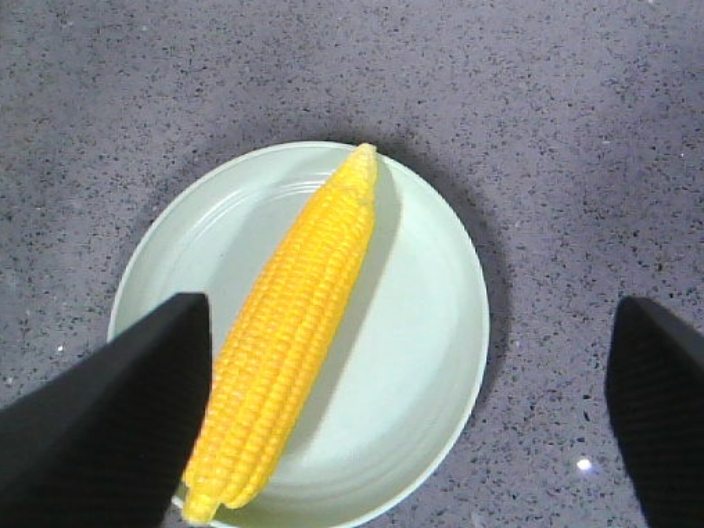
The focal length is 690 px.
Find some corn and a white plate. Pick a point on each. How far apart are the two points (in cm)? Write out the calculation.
Corn: pixel (279, 341), depth ≈ 31.9 cm
White plate: pixel (390, 403), depth ≈ 34.5 cm
Difference across the image ≈ 6.3 cm
Depth difference = 34.5 - 31.9 = 2.6 cm
Straight-line distance = sqrt(difference across the image^2 + depth difference^2) = sqrt(6.3^2 + 2.6^2) = 6.8 cm
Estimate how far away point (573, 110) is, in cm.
40.1
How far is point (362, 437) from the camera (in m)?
0.339
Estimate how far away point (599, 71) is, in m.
0.408
